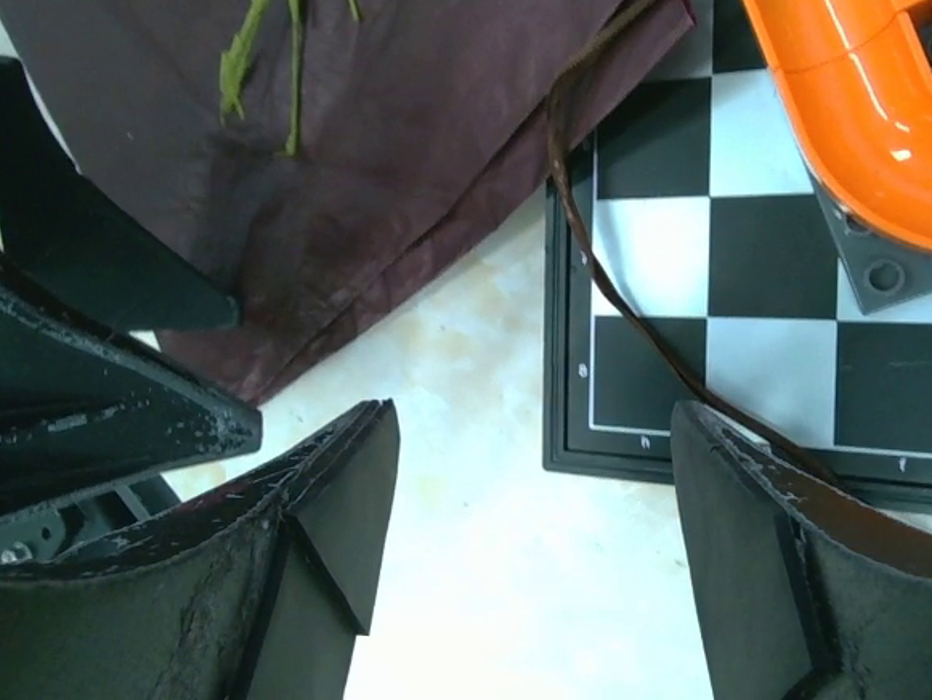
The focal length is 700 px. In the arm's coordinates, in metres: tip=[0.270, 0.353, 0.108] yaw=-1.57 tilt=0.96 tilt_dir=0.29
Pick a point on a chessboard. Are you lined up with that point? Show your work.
Chessboard: pixel (894, 387)
Where the gripper would land if lowered vertically: (619, 394)
Gap right in the picture ≈ 0.077 m
Gap up in the picture ≈ 0.004 m
Picture right, in the arm's axes = (cos(yaw), sin(yaw)) = (cos(-1.57), sin(-1.57)) = (0.001, -1.000)
Picture up, in the arm's axes = (-sin(yaw), cos(yaw)) = (1.000, 0.001)
Move = gap right × picture right + gap up × picture up = 0.077 × (0.001, -1.000) + 0.004 × (1.000, 0.001) = (0.004, -0.077) m
Target = tip + move = (0.270, 0.353) + (0.004, -0.077) = (0.274, 0.276) m
Distance to move = √(0.004² + (-0.077)²) = 0.077 m
Lined up (within 0.02 m)? 0.077 ≥ 0.02, so no
